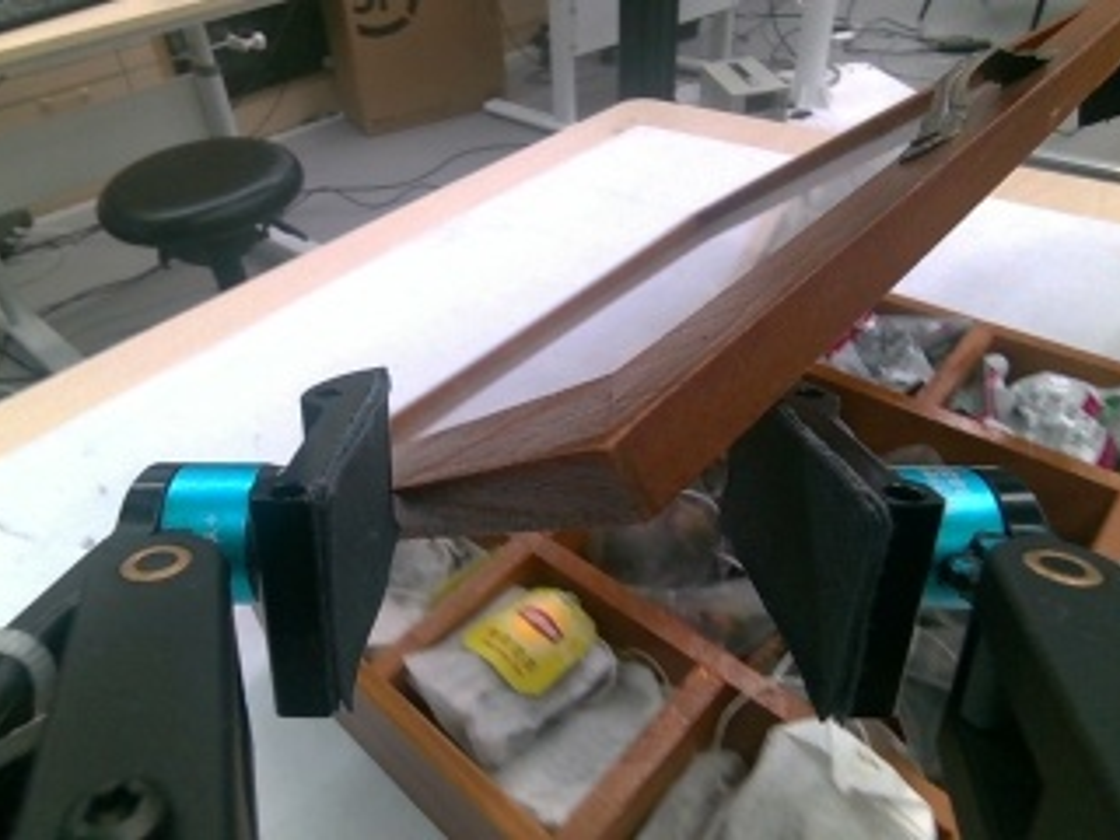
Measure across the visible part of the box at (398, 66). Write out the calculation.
Real span ≈ 55.1 cm
Opposite edges: (334, 66), (502, 66)
Apparent span = 502 − 334 = 168 px
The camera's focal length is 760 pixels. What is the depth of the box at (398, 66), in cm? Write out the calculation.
Depth = focal length × real span ÷ apparent span = 760 × 55.1 ÷ 168 = 249.3 cm
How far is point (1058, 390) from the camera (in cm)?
25.5
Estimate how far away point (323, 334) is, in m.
0.424
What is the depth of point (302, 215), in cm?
204.6
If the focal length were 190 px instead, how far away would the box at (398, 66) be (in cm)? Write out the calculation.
Depth = focal length × real span ÷ apparent span = 190 × 55.1 ÷ 168 = 62.3 cm
